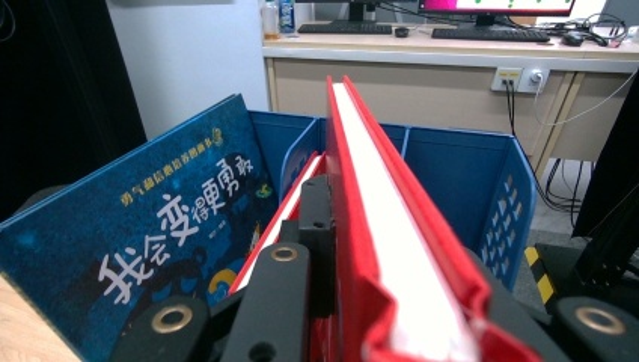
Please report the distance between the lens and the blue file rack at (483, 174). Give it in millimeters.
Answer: I'd estimate 282 millimeters.
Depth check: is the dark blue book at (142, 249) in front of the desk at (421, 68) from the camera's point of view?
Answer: Yes
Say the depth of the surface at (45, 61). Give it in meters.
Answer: The surface at (45, 61) sits about 1.294 meters away.
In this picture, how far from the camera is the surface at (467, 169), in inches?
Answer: It's about 11.2 inches away.
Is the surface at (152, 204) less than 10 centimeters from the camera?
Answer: No
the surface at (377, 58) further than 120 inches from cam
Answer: No
